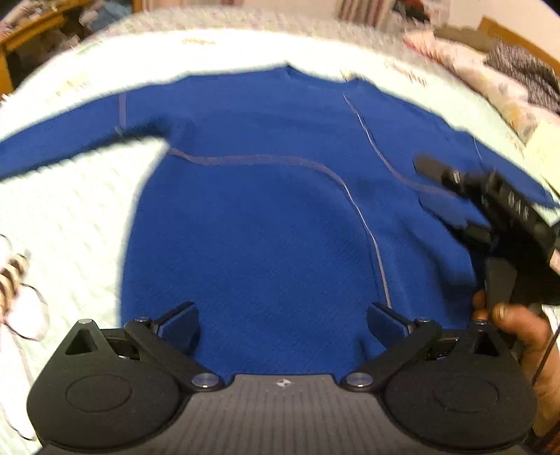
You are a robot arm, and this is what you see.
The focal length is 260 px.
Prompt: Work out how far the spot at column 483, row 301 is from the camera's viewpoint. Give it in cm. Answer in JSON.
Response: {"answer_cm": 16.2}

Prompt: Measured from the camera, is the spot at column 280, row 369 farther than the spot at column 91, row 211? Answer in JSON.
Response: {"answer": false}

Prompt: What's the as-the-crow-flies distance from the spot at column 280, row 369 to the spot at column 314, row 98? Give it in cm. Answer in JSON.
Response: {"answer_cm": 32.8}

